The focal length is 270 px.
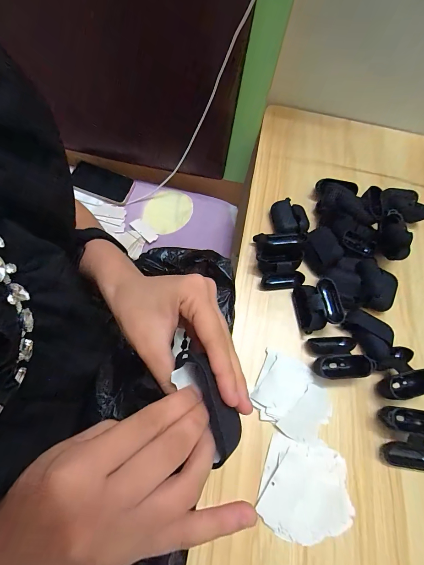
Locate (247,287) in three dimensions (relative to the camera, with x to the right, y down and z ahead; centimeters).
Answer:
(5.3, 0.7, 40.2)

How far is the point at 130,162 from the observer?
0.617 m

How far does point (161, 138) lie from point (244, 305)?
0.399 metres

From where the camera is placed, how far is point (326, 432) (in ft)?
1.079

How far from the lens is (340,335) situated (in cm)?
37.7

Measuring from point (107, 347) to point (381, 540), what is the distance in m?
0.364

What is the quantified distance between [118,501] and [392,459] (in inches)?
13.47

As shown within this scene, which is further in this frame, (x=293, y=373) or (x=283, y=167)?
(x=283, y=167)

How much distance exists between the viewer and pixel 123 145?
0.586 metres

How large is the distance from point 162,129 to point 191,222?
210 mm

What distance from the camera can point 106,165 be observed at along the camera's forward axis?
2.034 ft

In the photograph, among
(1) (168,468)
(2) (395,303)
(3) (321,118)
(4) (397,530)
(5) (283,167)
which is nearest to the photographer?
(1) (168,468)

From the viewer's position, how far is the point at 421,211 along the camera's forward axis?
445 millimetres

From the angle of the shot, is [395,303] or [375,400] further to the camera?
[395,303]

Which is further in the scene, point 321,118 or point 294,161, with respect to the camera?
point 321,118

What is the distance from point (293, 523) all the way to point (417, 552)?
0.421 ft

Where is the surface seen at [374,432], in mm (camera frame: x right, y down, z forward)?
(200, 186, 333)

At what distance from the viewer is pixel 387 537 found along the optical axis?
286 millimetres

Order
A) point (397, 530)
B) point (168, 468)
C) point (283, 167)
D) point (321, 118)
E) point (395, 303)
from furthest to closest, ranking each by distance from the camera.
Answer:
point (321, 118), point (283, 167), point (395, 303), point (397, 530), point (168, 468)

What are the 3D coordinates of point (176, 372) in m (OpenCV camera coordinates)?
(-0.023, 0.058, 0.174)

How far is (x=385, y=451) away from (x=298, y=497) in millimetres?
120

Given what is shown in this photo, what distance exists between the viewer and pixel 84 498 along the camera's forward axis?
0.115m

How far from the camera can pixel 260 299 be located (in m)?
0.393
